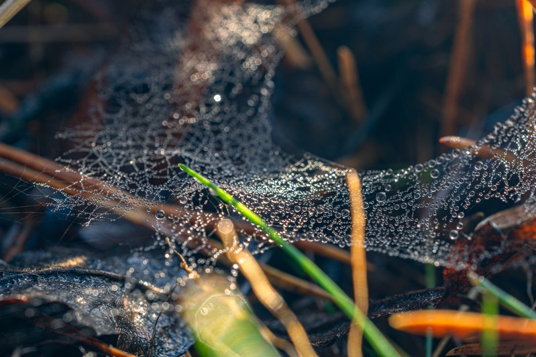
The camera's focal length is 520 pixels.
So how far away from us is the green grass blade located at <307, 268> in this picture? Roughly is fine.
2 in
